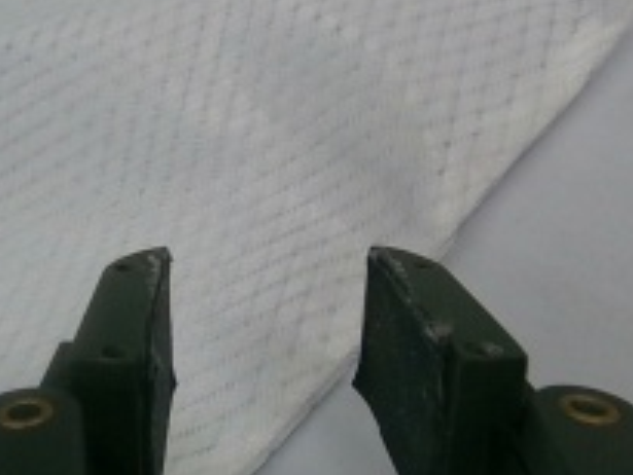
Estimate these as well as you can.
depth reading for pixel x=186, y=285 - 158 mm
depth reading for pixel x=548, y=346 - 144 mm
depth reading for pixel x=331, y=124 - 177 mm
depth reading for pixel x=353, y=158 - 171 mm
